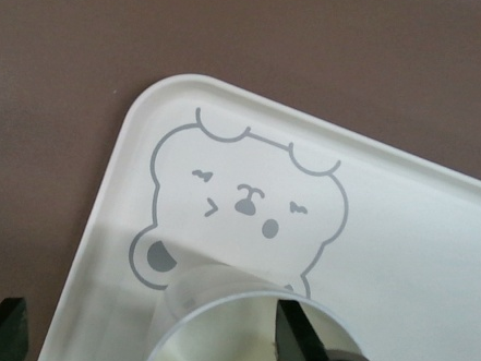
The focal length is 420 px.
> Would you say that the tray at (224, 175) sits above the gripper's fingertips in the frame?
yes
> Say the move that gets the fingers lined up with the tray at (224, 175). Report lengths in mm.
right by 33 mm and up by 52 mm
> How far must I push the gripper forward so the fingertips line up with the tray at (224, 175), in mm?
50 mm
